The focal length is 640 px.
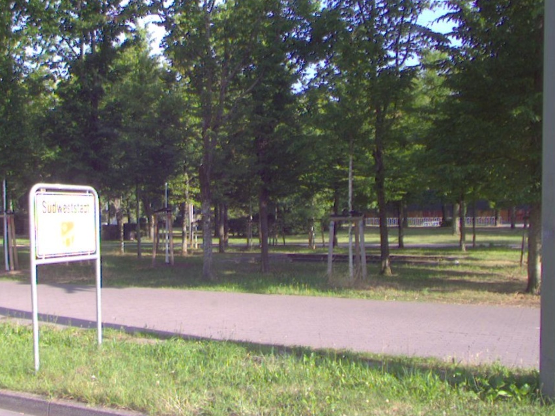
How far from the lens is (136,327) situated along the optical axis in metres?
7.66

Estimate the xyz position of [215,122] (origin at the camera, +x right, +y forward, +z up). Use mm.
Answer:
(-1345, 13577, 1745)

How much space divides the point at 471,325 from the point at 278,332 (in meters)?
2.40

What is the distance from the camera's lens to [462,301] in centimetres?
1029

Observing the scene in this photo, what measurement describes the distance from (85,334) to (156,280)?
5.70 meters

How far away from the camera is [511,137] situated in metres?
10.3

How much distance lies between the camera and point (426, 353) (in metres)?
6.70

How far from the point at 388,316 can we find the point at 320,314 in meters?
0.89

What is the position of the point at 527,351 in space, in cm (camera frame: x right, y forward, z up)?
(244, 682, -138)

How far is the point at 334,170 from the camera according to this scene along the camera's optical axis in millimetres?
31422

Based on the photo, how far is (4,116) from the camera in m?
17.9

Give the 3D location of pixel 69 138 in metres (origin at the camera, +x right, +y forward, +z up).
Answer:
(-4.46, 13.27, 1.45)

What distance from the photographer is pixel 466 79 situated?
1028 cm

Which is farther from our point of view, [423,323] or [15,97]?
[15,97]

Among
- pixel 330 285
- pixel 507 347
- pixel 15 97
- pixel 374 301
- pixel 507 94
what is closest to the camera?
pixel 507 347

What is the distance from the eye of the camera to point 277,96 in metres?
15.9

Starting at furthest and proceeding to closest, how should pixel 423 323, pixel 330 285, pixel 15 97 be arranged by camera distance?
1. pixel 15 97
2. pixel 330 285
3. pixel 423 323

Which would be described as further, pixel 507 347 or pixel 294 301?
pixel 294 301

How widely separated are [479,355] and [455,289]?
5.30 meters

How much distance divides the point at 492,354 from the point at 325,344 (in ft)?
5.29

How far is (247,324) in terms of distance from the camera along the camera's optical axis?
26.8 feet

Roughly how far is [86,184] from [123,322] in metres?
7.02

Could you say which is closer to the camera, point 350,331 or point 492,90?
point 350,331
